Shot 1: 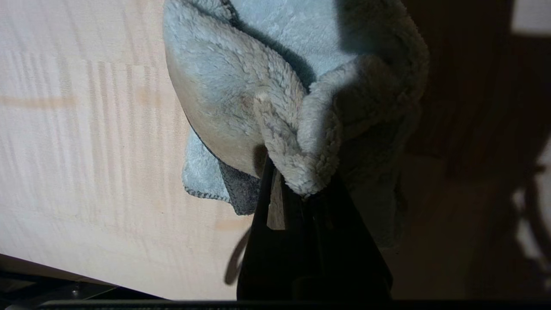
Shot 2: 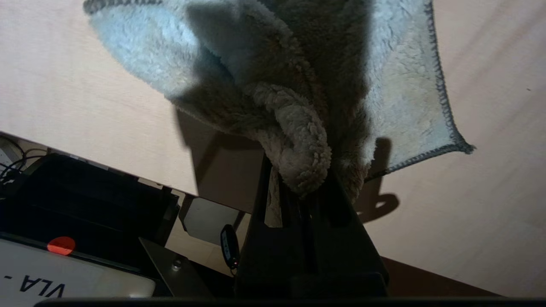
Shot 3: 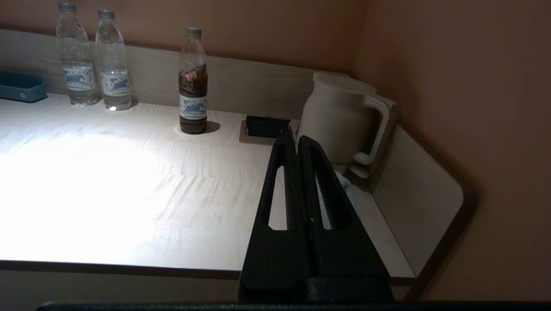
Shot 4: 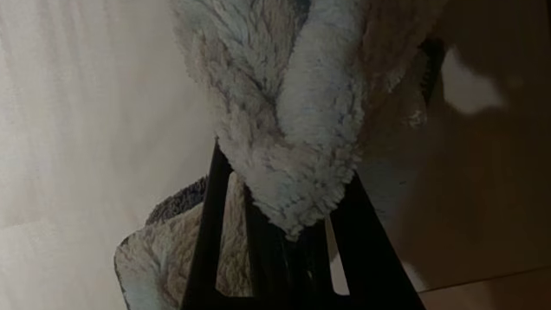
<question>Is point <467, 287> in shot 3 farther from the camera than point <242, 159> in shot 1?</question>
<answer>Yep.</answer>
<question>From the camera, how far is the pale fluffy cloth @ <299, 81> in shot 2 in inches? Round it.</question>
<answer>5</answer>
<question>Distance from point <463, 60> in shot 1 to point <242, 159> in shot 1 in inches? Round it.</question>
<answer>5</answer>
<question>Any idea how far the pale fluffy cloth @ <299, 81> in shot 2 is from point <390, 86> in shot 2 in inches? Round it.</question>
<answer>2</answer>
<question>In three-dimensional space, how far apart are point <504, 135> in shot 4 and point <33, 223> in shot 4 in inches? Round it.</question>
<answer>8</answer>
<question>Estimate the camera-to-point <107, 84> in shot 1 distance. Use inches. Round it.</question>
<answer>7</answer>
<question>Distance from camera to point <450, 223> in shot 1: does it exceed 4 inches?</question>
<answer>Yep.</answer>
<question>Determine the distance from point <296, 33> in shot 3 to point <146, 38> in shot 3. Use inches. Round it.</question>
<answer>15</answer>
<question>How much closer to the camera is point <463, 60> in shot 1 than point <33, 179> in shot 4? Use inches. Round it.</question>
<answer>5</answer>
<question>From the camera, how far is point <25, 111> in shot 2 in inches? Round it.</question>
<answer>6</answer>
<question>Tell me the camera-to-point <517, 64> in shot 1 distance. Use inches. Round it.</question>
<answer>5</answer>
